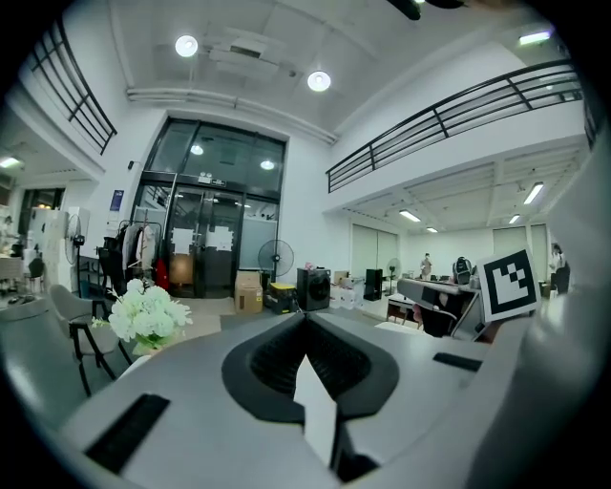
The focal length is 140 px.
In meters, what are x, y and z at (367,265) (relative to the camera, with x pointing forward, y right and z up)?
(5.480, 2.501, -0.913)

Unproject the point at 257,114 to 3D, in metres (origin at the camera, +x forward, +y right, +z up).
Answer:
(3.379, -1.411, 3.843)

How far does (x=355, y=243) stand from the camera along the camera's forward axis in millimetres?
5196

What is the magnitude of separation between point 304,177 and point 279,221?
1.588 metres

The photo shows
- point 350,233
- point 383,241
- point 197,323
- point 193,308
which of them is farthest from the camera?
point 383,241

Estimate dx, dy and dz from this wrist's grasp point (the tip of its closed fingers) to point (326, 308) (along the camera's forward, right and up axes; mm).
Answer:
(3172, 510, -1557)

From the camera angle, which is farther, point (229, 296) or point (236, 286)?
point (229, 296)

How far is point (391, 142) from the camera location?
253.6 cm

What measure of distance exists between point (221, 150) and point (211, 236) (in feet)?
8.090

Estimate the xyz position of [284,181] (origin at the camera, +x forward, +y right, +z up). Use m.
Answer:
(3.950, -0.586, 1.733)

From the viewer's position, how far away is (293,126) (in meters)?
3.905

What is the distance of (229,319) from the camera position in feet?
7.268

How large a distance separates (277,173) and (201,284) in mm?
3733

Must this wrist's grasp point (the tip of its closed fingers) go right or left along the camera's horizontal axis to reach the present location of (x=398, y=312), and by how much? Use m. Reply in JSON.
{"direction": "right", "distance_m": 1.843}

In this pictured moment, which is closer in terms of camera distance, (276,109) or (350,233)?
(276,109)

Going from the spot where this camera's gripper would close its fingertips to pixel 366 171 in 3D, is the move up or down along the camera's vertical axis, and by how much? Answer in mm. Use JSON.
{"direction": "up", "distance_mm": 1810}

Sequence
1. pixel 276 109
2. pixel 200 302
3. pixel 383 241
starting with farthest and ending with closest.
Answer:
pixel 383 241, pixel 276 109, pixel 200 302

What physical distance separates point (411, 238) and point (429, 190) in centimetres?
519.6

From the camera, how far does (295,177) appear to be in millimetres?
4051

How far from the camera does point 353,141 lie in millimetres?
3690

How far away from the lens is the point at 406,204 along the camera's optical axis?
356.0 cm

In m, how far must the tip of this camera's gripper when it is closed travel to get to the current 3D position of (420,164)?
2.939

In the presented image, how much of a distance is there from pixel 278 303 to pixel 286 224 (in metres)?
2.027

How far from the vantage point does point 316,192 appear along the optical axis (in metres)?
4.387

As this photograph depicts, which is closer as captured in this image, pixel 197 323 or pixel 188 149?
pixel 197 323

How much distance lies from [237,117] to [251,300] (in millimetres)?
4841

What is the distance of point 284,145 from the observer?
431.0 cm
